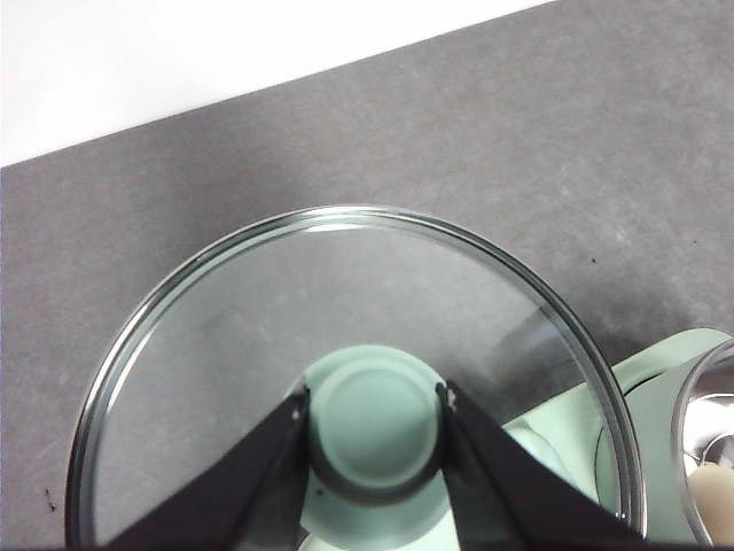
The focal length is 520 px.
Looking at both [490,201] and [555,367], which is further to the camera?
[490,201]

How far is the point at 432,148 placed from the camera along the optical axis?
0.496m

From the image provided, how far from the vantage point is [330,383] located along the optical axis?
0.107 meters

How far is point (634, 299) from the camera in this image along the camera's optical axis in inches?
17.63

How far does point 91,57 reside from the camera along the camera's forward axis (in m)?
0.385

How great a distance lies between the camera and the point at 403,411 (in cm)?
10.6

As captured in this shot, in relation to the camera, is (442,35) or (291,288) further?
(442,35)

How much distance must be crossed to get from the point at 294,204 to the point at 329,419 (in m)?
0.373

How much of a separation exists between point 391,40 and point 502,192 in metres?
0.201

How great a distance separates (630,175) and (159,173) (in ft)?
1.425

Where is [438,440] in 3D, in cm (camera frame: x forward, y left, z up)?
(10.5, -1.3, -3.3)

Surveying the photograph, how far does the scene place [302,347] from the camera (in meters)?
0.408

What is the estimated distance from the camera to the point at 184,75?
447 millimetres

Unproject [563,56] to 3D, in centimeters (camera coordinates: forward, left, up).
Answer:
(55.8, -20.0, 23.4)

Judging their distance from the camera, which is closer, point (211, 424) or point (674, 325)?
point (211, 424)

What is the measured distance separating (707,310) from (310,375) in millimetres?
449

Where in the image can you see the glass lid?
(345, 343)

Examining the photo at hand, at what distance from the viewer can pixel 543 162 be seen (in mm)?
498
